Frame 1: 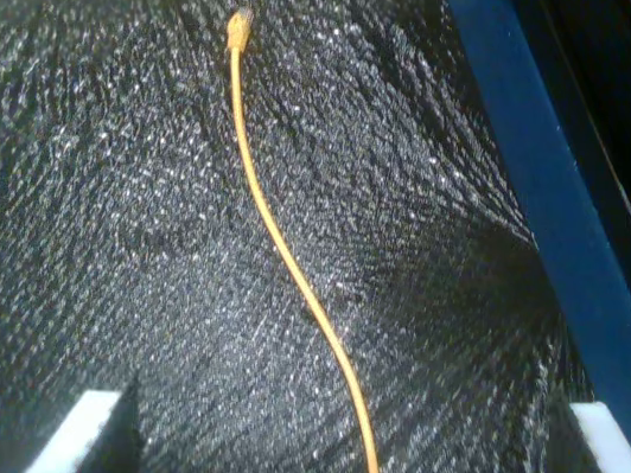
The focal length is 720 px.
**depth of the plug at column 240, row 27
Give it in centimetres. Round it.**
55

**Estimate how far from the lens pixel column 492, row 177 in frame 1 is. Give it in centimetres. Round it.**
53

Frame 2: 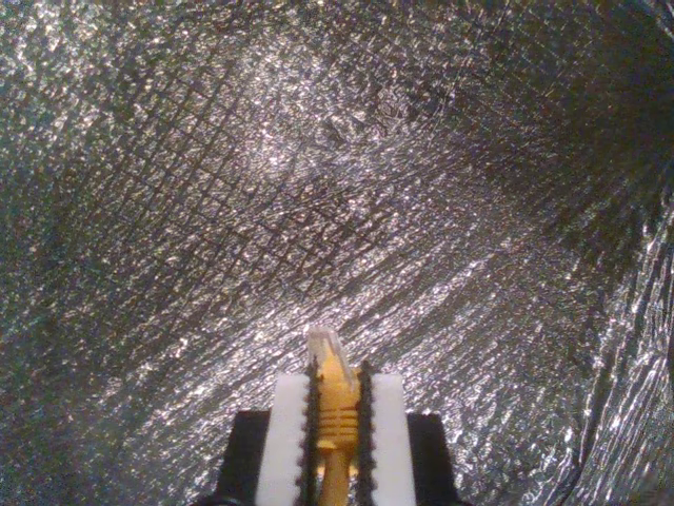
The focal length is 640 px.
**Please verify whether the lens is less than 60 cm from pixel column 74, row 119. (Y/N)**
Y

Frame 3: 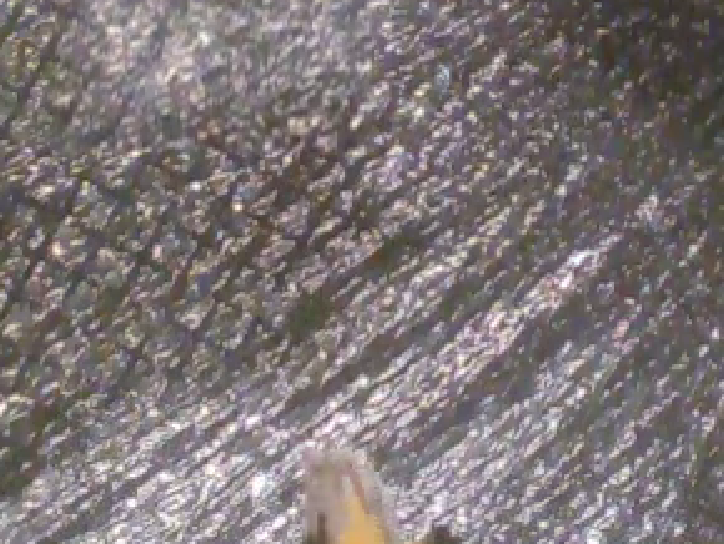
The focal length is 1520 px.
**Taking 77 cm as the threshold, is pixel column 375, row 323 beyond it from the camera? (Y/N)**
N

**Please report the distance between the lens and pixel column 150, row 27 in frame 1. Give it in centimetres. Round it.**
54

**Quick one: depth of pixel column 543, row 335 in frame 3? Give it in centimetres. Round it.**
32

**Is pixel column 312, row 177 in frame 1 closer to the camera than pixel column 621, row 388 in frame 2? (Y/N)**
N

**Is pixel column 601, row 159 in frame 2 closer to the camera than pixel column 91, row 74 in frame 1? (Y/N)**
Y

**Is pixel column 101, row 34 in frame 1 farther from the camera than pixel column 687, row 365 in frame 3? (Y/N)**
Y

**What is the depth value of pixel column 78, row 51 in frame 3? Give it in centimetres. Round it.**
29

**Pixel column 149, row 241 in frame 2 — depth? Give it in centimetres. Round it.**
28

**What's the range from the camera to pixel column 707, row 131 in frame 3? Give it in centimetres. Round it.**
32

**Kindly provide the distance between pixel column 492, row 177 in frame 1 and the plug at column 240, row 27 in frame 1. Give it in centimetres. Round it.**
22

